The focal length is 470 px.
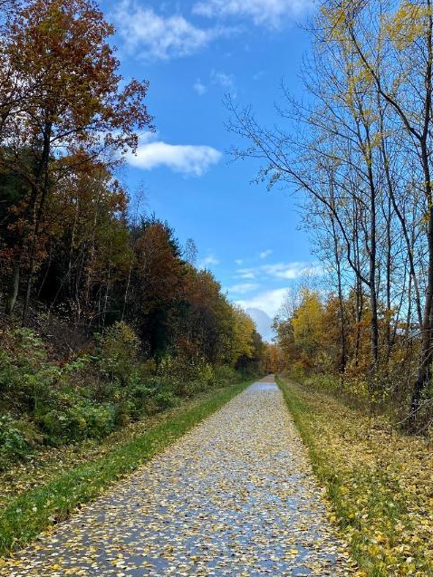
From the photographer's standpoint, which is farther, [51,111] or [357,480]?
[51,111]

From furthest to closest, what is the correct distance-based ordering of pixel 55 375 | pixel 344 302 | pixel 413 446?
pixel 344 302 > pixel 55 375 > pixel 413 446

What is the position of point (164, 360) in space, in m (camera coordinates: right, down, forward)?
(-2.90, 4.08, 26.62)

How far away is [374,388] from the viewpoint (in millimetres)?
16715

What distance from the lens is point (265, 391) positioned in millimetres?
34178

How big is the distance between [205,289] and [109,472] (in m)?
37.5

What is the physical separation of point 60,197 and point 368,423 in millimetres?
17812

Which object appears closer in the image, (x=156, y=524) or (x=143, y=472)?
(x=156, y=524)

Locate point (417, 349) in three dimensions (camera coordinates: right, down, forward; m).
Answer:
(6.62, 2.00, 15.35)

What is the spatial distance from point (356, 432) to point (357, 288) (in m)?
10.0

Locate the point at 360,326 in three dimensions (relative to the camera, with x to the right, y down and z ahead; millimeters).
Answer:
(7208, 1903, 23294)

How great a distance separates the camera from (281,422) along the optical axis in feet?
53.9

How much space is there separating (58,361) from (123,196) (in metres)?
11.7

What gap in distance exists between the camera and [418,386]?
12.5m

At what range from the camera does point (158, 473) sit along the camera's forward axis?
28.7 ft

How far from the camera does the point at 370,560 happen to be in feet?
15.5

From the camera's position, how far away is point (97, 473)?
8.23 meters

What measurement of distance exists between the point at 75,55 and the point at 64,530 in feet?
43.8

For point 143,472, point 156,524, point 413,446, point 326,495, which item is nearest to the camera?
point 156,524

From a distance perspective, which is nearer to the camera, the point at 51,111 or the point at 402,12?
the point at 402,12

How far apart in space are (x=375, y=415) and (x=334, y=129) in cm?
972

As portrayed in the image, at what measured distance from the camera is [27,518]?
5.83 m

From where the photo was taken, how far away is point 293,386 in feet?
128
